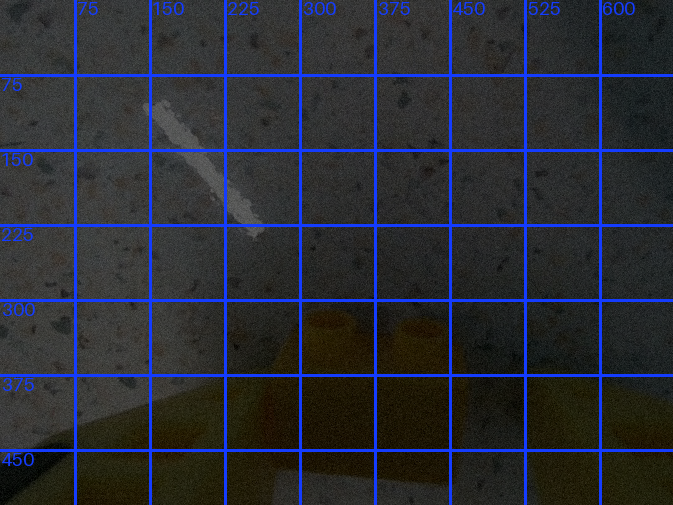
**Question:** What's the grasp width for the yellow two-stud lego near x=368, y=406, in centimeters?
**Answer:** 3.1

